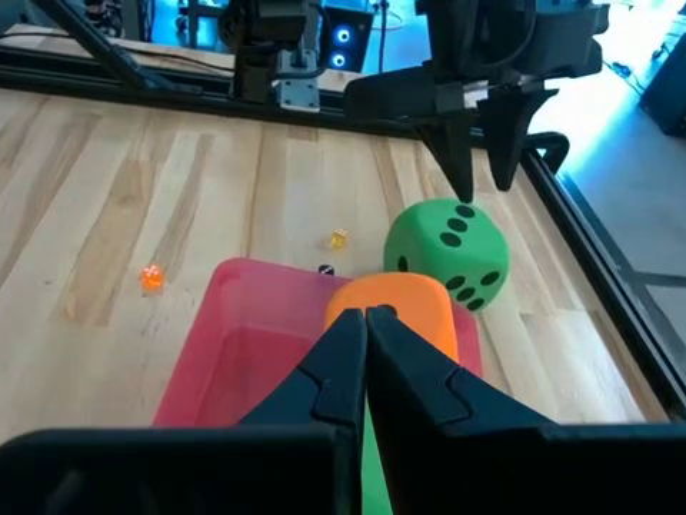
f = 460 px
**Question:** Is point x=23, y=179 in front of point x=0, y=364, as seen from the camera?
**Answer:** no

**Question:** Measure the straight-line distance from point x=23, y=179 to point x=630, y=143. Measure in millimetres.
**Answer:** 3188

**Question:** Point x=630, y=143 farther than point x=339, y=235 by (millimetres)?
**Answer:** 2367

**Question:** what is distance of point x=240, y=243 to the camera
Measure in millimetres.
**Answer:** 432

**Question:** What's farther from the viewpoint: point x=75, y=419 or point x=569, y=364?
**Answer:** point x=569, y=364

**Question:** Measure the straight-line distance from point x=240, y=243 to point x=0, y=364. Measure in millimetres.
**Answer:** 205

